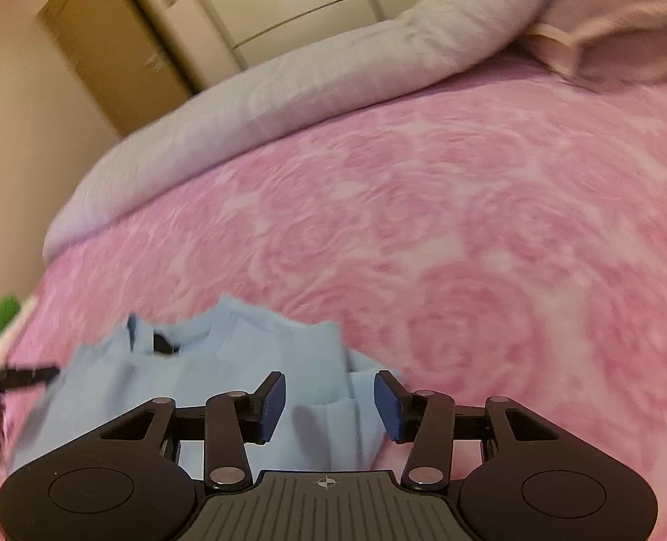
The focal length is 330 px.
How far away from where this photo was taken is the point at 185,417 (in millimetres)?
80

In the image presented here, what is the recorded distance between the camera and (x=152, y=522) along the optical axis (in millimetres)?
37

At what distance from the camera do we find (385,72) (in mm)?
480

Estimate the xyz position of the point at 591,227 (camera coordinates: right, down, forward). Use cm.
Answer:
(22.4, -4.2, 23.0)

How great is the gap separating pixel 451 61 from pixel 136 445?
0.570m

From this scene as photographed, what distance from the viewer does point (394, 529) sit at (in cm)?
4.1

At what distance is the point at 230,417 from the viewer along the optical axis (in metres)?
0.078

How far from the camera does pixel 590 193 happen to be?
252 millimetres

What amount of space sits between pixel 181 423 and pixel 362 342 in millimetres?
179

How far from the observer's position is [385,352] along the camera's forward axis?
0.232 m

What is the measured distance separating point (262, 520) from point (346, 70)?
605 mm

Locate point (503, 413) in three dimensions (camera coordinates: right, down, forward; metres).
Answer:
(0.046, 0.037, 0.077)

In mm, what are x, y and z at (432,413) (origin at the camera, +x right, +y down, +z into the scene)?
(27, 37, 82)

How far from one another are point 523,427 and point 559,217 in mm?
250

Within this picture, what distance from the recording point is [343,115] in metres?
0.566

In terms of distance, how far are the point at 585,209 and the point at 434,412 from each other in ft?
0.911

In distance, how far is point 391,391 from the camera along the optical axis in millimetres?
103
